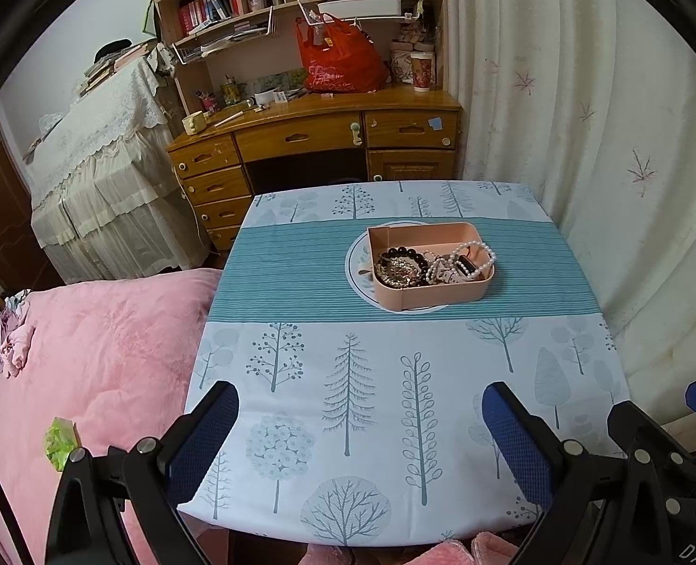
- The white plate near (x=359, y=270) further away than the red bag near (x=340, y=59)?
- No.
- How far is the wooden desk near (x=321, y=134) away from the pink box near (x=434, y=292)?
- About 83.3cm.
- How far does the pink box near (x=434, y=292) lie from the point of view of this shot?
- About 37.9cm.
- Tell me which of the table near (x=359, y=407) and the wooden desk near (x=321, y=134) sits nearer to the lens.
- The table.
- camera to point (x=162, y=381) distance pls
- About 52.7cm.
